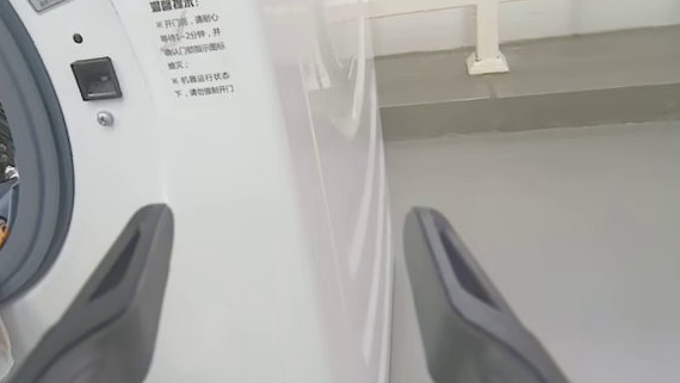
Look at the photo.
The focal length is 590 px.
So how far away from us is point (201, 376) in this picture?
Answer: That's 37.8cm.
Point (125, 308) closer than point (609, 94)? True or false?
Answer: True.
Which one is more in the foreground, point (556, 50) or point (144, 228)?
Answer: Point (144, 228) is nearer the lens.
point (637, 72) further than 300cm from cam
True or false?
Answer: False.
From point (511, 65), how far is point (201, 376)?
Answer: It's about 101.2cm.
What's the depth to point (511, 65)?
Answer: Roughly 121.1cm.
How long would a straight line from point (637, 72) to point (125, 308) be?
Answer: Approximately 119.0cm.
